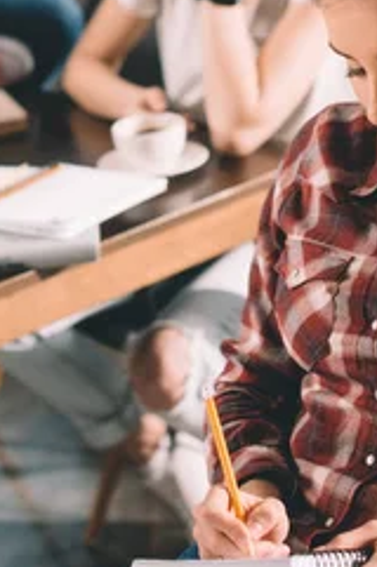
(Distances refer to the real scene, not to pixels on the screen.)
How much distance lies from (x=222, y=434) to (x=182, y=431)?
0.69 m

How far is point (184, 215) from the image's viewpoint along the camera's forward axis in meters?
1.80

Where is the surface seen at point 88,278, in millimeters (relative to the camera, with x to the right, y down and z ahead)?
(-104, -5, 1728)

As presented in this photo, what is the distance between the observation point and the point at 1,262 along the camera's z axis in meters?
1.68

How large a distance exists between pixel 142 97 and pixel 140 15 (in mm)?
209

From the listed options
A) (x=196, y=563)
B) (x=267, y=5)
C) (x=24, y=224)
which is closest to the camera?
(x=196, y=563)

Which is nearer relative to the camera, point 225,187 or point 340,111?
point 340,111

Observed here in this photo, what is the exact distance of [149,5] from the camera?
7.40 feet

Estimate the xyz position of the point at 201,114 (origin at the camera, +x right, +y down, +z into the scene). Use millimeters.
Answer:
(17, -218, 2124)

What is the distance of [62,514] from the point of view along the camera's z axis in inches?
98.1

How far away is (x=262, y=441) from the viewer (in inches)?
57.4

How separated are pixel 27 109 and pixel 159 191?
0.43 metres

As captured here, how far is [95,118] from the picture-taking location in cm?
212

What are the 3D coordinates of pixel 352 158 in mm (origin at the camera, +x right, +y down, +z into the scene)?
(142, -108, 1430)

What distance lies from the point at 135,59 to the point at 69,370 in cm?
48

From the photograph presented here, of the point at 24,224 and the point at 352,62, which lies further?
the point at 24,224

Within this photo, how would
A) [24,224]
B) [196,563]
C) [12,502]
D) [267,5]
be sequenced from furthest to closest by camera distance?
[12,502] > [267,5] > [24,224] > [196,563]

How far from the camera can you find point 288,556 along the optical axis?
4.08 ft

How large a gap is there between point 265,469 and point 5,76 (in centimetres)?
108

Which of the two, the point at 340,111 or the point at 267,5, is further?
the point at 267,5

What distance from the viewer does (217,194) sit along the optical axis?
184 cm

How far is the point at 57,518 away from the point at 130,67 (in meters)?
0.67

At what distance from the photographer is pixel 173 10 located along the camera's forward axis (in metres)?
2.24
